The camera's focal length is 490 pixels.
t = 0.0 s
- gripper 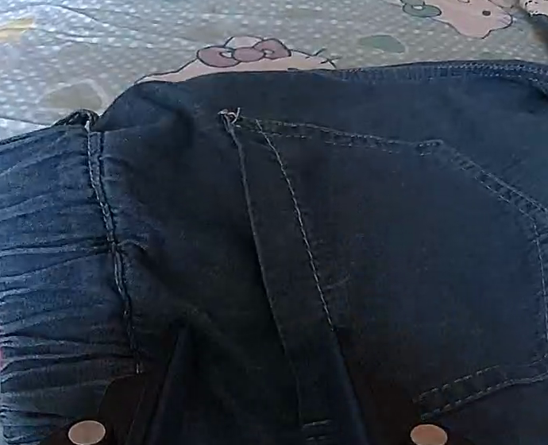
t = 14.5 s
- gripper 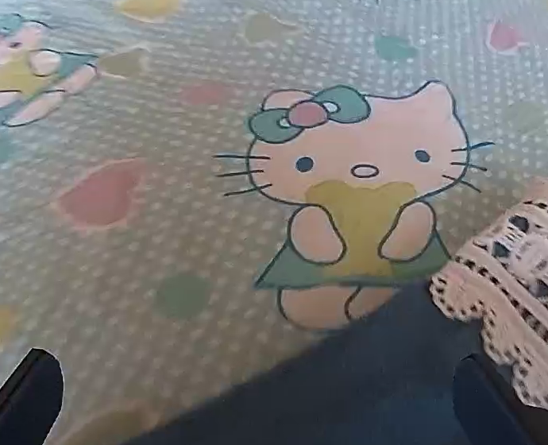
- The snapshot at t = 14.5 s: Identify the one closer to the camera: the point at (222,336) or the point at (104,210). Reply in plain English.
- Pretty sure it's the point at (222,336).
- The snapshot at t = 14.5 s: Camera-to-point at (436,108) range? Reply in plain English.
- The point at (436,108) sits about 8.1 inches away.
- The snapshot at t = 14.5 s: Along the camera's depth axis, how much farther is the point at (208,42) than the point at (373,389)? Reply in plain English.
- The point at (208,42) is farther by 4.0 inches.
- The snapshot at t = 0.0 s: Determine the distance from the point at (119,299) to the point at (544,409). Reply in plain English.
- Approximately 5.0 inches.
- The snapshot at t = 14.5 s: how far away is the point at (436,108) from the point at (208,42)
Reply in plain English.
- Straight line: 4.5 inches.
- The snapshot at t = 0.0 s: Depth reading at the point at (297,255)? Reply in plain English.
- About 5.0 inches from the camera.
